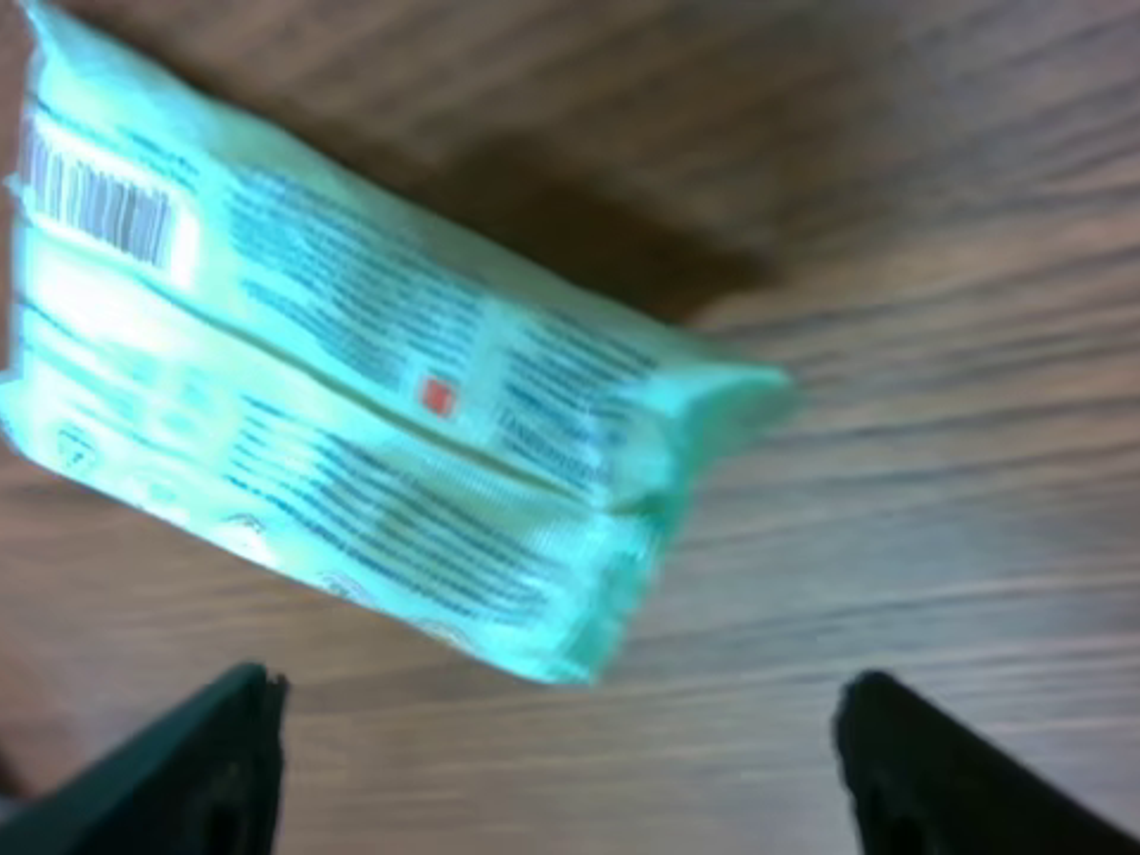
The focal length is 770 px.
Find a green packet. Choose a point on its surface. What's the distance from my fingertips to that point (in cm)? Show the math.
Where the fingertips would meet: at (580, 706), depth ~ 9.5 cm
Green packet: at (307, 369), depth ~ 12.1 cm
Ahead = object depth - fingertip depth = 12.1 - 9.5 = 2.6 cm
Right of the fingertips ~ -4.3 cm
Down from the fingertips ~ -4.3 cm
Total distance = sqrt(ahead**2 + right**2 + down**2) = sqrt(2.6**2 + (-4.3)**2 + (-4.3)**2) = 6.6 cm
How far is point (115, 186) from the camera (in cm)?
11.3
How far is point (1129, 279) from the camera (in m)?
0.116
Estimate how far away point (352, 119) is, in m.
0.124
